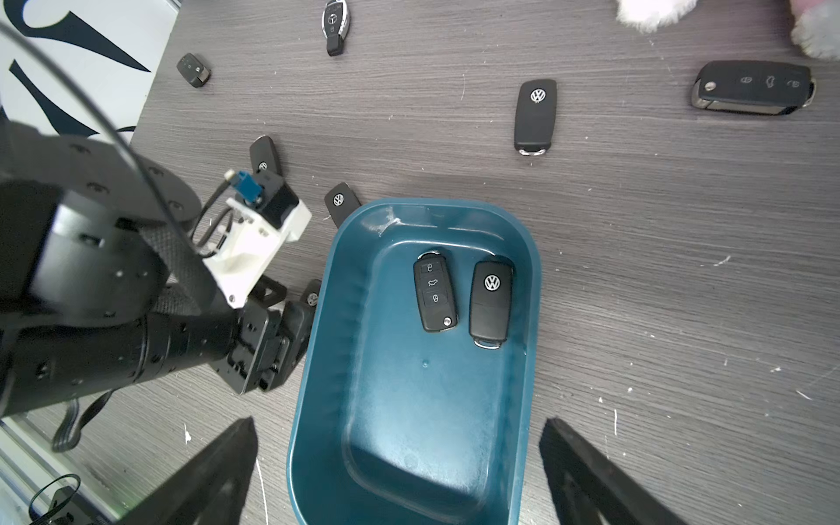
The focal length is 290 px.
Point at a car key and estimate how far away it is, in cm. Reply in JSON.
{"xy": [435, 298], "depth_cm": 26.0}
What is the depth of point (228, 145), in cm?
43.4
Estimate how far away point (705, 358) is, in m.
0.212
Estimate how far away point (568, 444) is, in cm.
8.0
